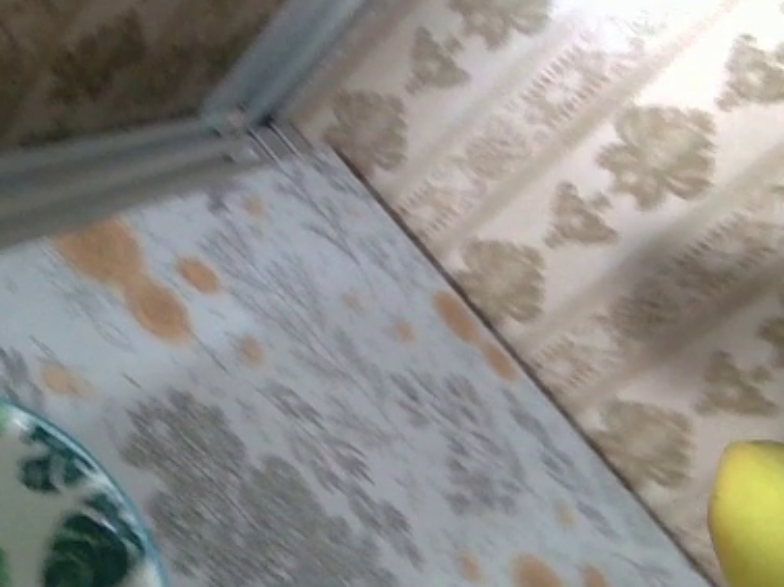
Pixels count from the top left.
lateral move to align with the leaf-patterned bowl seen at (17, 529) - left 3.1 in
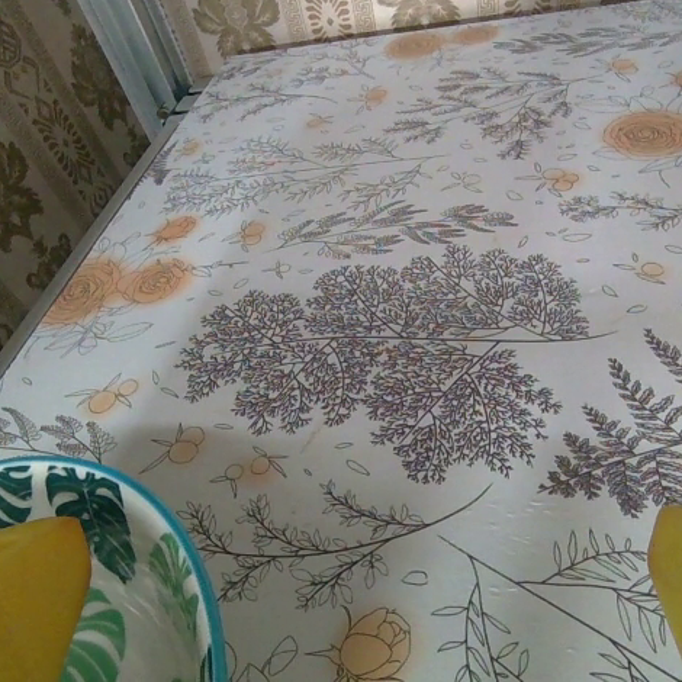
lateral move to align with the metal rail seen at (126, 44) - left 6.9 in
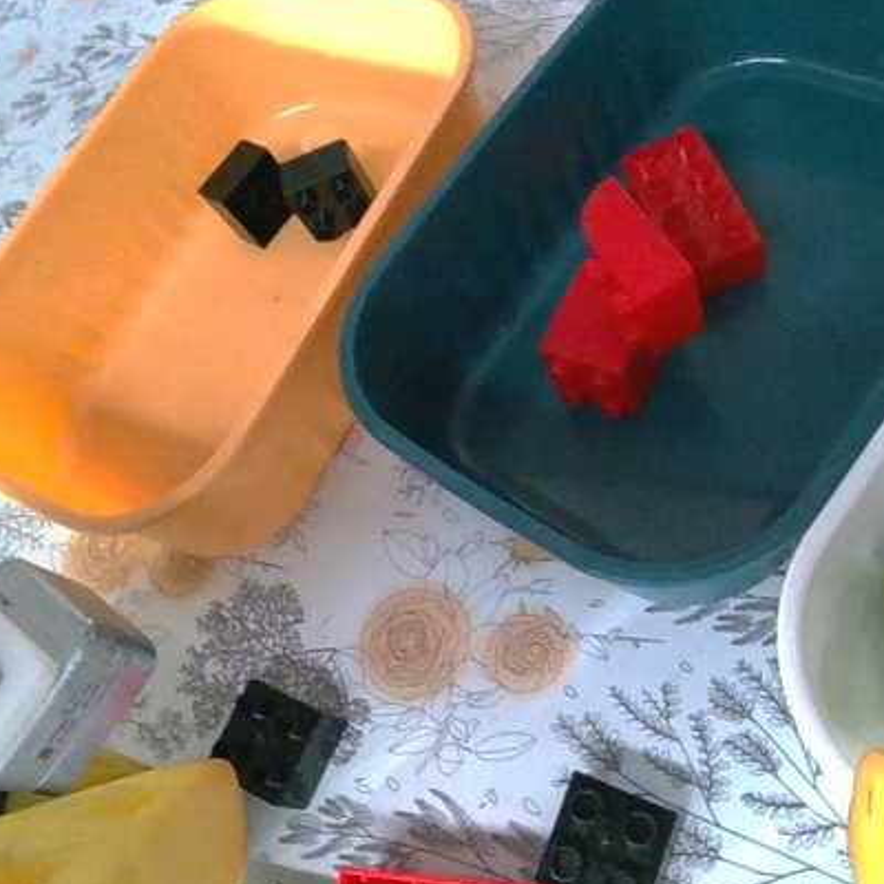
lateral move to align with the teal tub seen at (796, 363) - right 3.6 in
